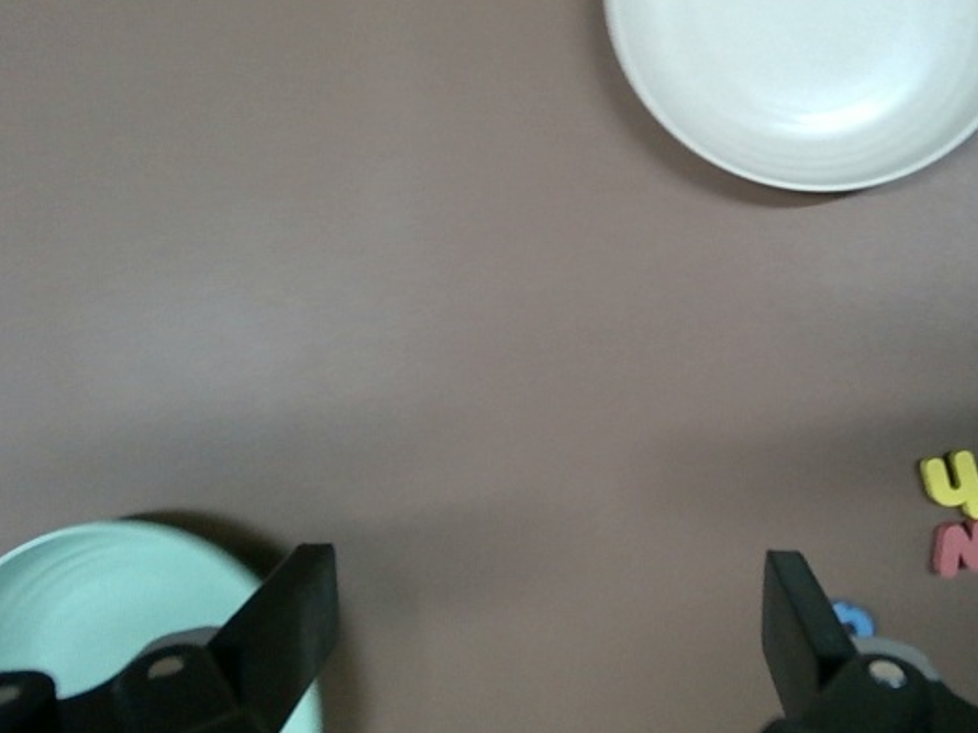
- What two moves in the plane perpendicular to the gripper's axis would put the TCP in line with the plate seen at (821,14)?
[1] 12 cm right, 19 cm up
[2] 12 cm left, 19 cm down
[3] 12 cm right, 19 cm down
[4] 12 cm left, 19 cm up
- 1
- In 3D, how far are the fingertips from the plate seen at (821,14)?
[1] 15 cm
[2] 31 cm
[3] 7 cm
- 2
